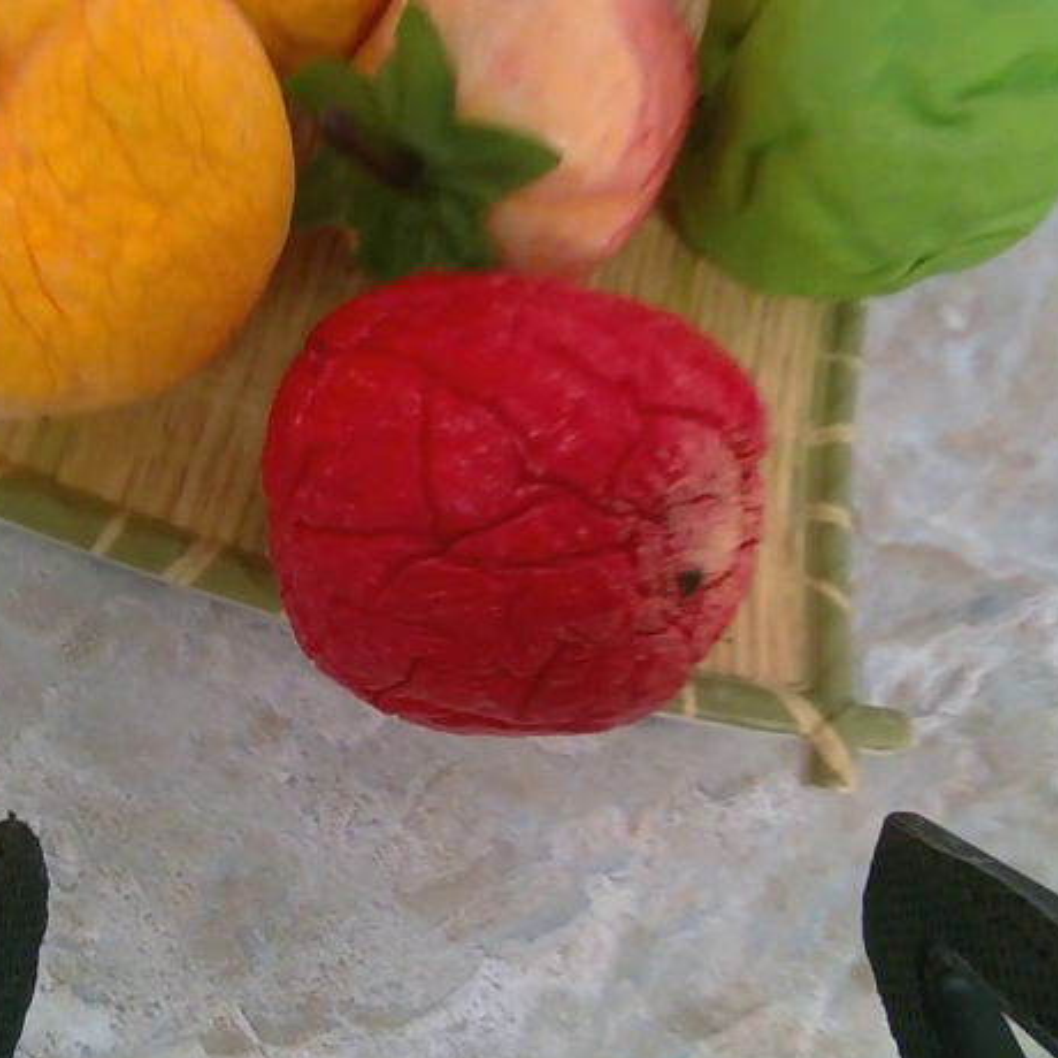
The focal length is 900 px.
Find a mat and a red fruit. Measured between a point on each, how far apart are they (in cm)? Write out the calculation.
Mat: at (171, 472), depth ≈ 14.7 cm
Red fruit: at (516, 495), depth ≈ 9.7 cm
Gap in the image plane ≈ 5.3 cm
Depth gap = 14.7 − 9.7 = 5.0 cm
Total distance = √(gap in the image plane² + depth gap²) = √(5.3² + 5.0²) = 7.3 cm
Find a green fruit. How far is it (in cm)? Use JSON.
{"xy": [895, 116], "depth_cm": 13.7}
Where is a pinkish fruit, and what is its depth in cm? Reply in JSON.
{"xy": [573, 102], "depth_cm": 11.7}
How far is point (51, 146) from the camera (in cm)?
9.1
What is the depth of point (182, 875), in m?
0.15
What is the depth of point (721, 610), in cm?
11.8
